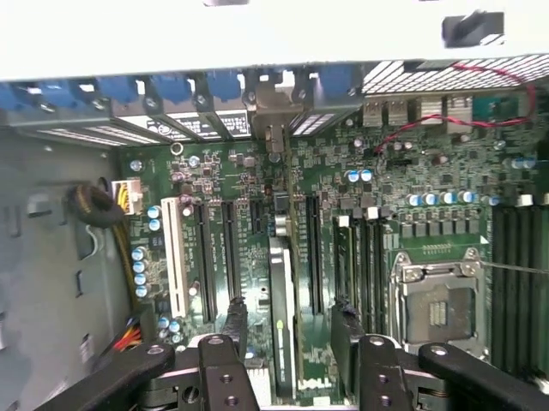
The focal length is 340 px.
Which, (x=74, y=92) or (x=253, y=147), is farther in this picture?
(x=253, y=147)

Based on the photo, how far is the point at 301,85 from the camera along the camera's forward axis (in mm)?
136

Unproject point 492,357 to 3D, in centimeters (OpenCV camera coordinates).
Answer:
(17.6, 11.9, 26.9)

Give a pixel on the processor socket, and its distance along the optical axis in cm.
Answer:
(433, 300), 26.1 cm

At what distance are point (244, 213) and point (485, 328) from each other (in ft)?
0.70

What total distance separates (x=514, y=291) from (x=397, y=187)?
0.13m

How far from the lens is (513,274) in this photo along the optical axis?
0.26m

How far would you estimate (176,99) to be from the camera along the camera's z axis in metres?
0.13

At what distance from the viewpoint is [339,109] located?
0.14 meters

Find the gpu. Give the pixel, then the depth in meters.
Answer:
(282, 292), 0.185 meters

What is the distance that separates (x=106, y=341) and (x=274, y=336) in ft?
0.37

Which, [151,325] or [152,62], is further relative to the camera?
[151,325]

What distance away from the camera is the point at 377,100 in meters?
0.22

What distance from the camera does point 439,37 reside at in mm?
97

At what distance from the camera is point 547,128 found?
254 mm

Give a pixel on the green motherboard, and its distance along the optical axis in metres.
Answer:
(413, 172), 0.253 metres

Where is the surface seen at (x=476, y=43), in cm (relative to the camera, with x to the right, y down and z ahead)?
(6.0, -4.9, 9.8)

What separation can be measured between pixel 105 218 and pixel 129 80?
0.10 metres

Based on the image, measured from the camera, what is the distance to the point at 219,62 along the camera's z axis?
95 millimetres

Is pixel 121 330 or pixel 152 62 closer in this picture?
pixel 152 62
